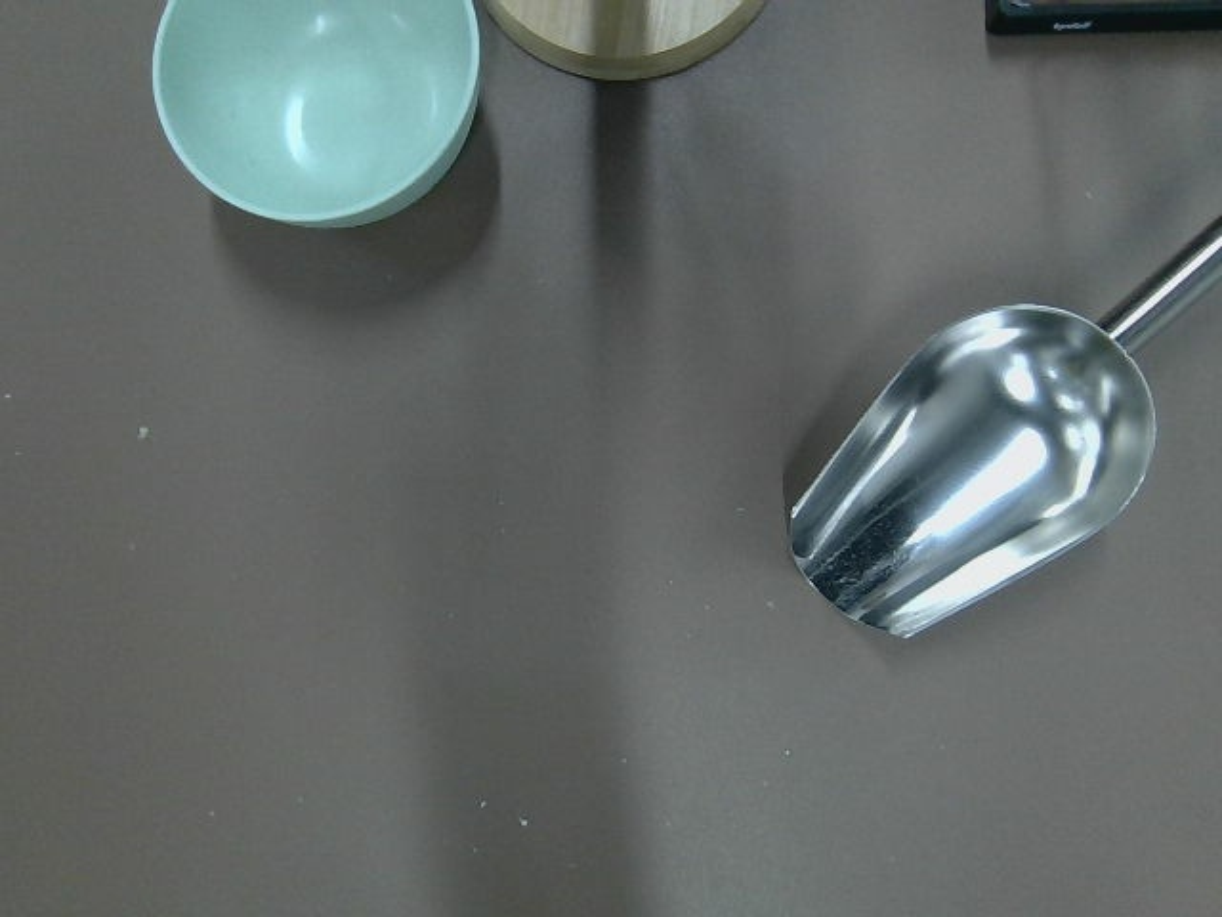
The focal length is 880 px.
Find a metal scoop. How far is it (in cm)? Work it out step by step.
Pixel: (1007, 444)
Opposite edges: (969, 320), (1088, 536)
Apparent span = √((1088 - 969)² + (536 - 320)²) = 247 px
True span ≈ 9.6 cm
Distance from the camera = focal length · true span / apparent span = 880 · 9.6 / 247 = 34.2 cm
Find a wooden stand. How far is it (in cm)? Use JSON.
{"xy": [604, 39], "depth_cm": 39.4}
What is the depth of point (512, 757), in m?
0.384
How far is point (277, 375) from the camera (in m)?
0.403
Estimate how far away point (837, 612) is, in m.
0.380
